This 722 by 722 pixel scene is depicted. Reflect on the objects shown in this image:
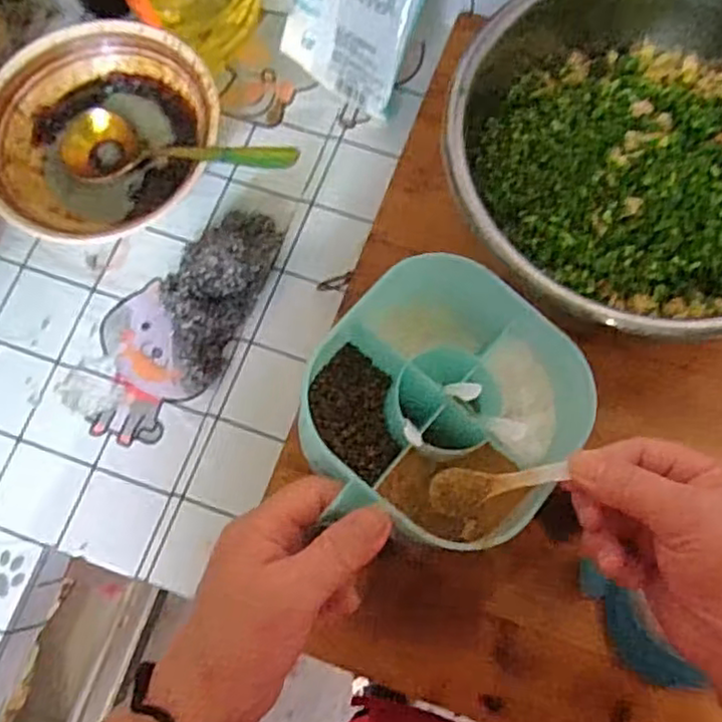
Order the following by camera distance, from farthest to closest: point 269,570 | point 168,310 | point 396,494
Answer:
point 168,310 > point 396,494 > point 269,570

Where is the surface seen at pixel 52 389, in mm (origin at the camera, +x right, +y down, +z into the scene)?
(-223, 21, 520)

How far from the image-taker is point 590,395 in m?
0.335

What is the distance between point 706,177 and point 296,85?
1.084 ft

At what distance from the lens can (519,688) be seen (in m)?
0.423

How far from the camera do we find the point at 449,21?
1.860ft

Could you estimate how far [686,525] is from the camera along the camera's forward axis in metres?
0.266

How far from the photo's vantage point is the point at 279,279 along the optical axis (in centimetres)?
52.9

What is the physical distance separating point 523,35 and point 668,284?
0.249m

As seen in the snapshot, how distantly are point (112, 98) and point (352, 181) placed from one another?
0.646 ft

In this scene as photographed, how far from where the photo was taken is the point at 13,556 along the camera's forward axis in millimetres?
489

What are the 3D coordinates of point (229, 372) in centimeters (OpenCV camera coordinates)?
(-9.5, 0.8, 51.1)

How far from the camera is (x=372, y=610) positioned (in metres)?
0.438

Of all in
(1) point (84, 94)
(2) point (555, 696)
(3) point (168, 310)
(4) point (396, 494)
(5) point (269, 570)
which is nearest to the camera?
(5) point (269, 570)

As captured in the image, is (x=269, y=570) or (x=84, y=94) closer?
(x=269, y=570)

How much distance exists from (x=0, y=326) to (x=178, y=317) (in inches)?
5.68

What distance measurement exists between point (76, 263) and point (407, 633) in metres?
0.368

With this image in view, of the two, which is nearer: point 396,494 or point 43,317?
point 396,494

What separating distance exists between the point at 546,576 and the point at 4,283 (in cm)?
45.3

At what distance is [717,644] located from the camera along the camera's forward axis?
0.261m

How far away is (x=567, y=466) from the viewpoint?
0.988 feet

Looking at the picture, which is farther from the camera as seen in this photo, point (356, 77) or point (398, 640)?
point (356, 77)

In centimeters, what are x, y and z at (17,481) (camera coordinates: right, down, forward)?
(-24.2, 8.6, 50.6)
